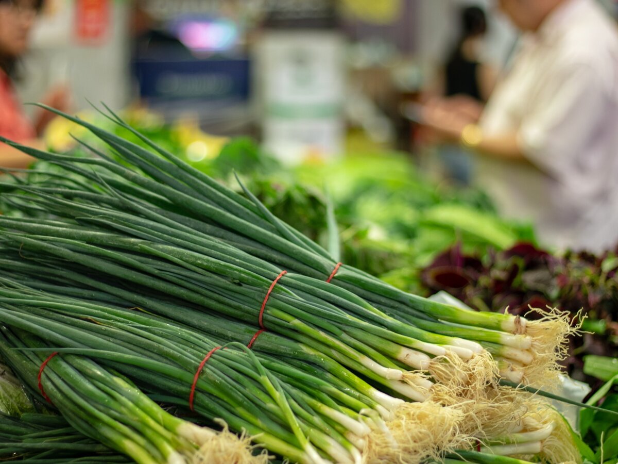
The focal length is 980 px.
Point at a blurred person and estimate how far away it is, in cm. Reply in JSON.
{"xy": [466, 81], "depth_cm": 478.9}
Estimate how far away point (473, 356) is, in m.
1.704
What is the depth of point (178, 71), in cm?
424.9
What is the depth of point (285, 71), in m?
4.060
